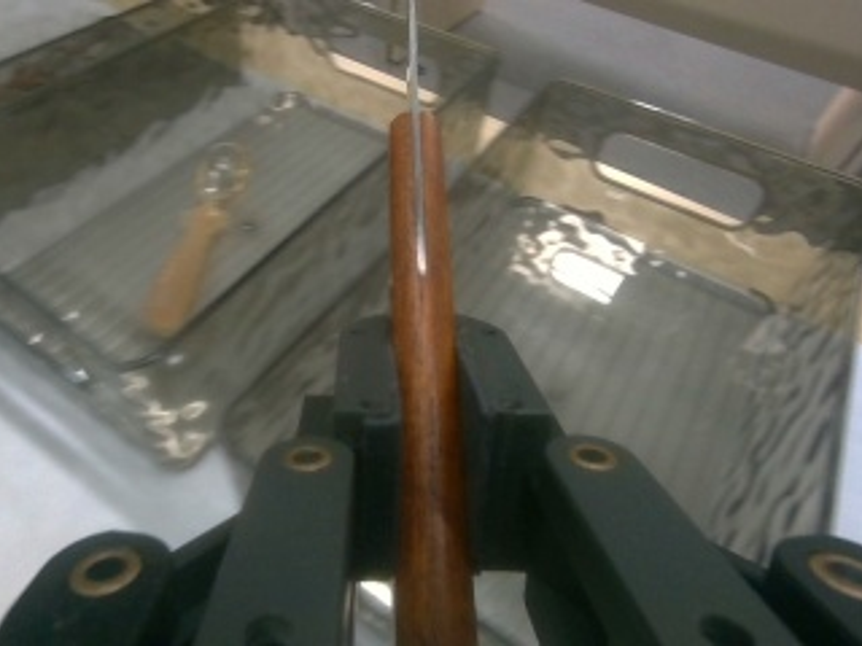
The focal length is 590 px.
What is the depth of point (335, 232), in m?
0.243
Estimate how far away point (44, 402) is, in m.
0.250
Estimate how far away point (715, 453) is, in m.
0.253
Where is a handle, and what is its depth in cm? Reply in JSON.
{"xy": [424, 391], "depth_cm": 9.1}
